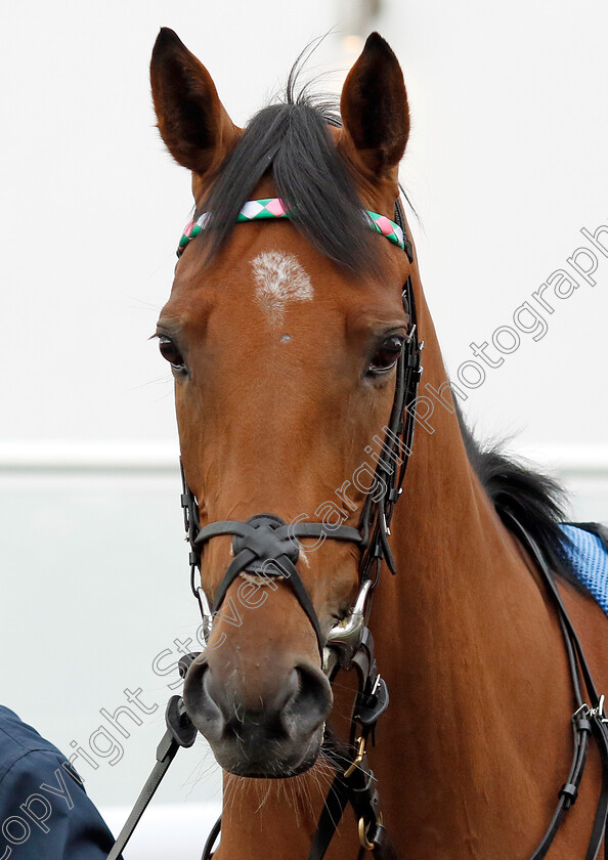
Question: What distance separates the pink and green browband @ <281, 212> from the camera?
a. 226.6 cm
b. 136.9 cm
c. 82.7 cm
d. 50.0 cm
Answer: b.

